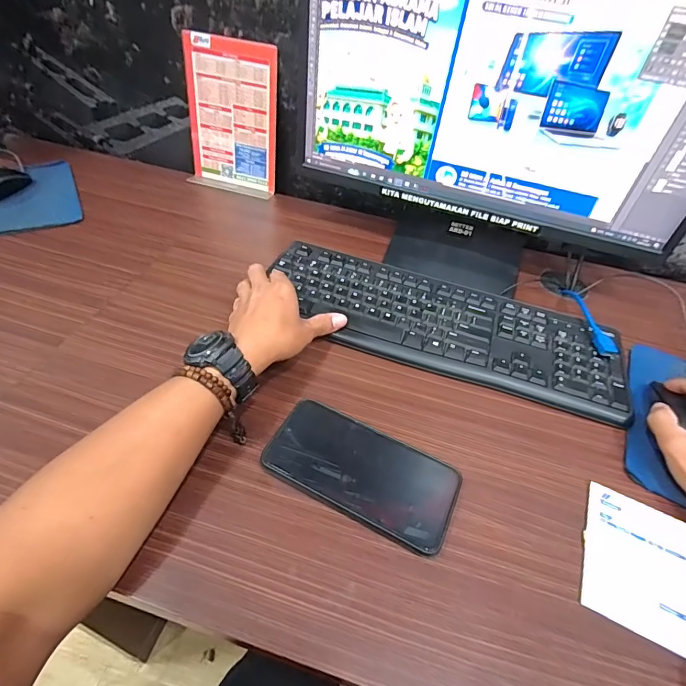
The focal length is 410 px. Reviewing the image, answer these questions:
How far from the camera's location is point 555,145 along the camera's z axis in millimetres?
472

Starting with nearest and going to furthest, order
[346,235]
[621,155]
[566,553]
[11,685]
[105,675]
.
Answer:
[11,685]
[566,553]
[621,155]
[346,235]
[105,675]

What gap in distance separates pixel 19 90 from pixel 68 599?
919 mm

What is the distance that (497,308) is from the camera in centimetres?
50.9

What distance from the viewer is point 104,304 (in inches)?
19.12

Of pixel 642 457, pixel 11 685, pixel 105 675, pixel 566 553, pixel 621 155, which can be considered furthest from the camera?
pixel 105 675

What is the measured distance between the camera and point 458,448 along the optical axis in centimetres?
38.4

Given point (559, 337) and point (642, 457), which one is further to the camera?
point (559, 337)

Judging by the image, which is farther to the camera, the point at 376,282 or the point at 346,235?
the point at 346,235

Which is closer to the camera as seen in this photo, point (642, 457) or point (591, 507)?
point (591, 507)

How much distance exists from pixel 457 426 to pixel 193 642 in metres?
0.833

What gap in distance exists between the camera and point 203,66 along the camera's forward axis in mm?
633

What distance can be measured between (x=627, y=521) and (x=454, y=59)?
0.493 m

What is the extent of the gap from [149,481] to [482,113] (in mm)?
506

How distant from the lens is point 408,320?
0.482 metres

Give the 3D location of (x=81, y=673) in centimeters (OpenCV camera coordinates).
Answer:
(-50.7, 64.2, 81.2)

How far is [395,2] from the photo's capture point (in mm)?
440

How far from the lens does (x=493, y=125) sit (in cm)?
48.1

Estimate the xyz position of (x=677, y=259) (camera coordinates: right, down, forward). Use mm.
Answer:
(523, -131, 636)

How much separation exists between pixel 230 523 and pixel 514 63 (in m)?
0.533

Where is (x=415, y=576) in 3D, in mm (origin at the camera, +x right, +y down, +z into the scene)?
(54, 175, 308)

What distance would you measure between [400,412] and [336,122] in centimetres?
38.7

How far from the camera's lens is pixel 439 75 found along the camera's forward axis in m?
0.467
